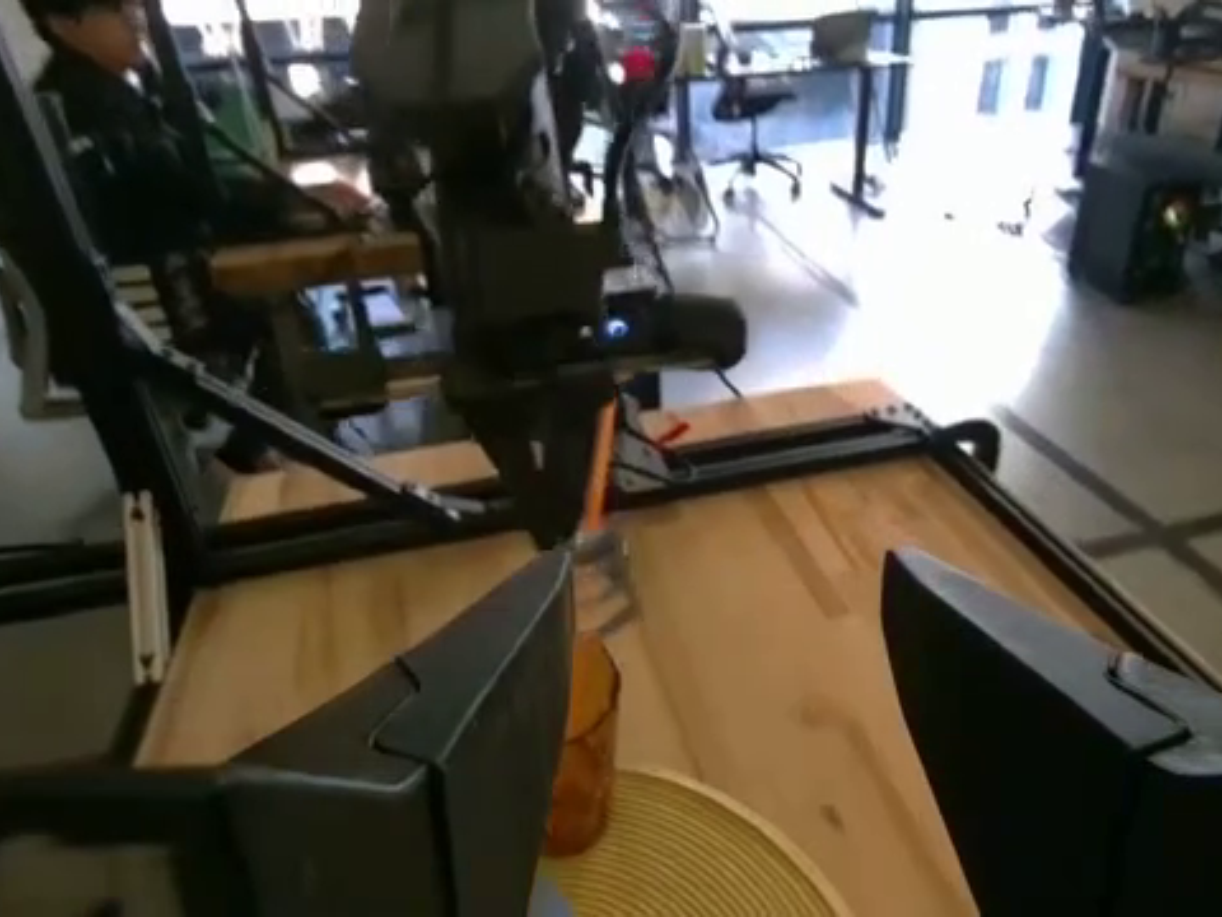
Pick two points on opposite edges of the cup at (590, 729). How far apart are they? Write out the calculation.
Real size ≈ 12.9 cm
Edge pixels: (572, 853), (604, 641)
Size in the image = √((604 - 572)² + (853 - 641)²) = 214 px
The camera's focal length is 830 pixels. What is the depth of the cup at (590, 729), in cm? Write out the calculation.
Depth = focal length · real size / size in the image = 830 · 12.9 / 214 = 50.0 cm
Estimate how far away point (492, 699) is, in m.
0.068
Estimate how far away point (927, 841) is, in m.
0.497
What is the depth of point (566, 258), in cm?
29.4
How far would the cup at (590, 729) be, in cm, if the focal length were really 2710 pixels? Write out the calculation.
Depth = focal length · real size / size in the image = 2710 · 12.9 / 214 = 163.4 cm
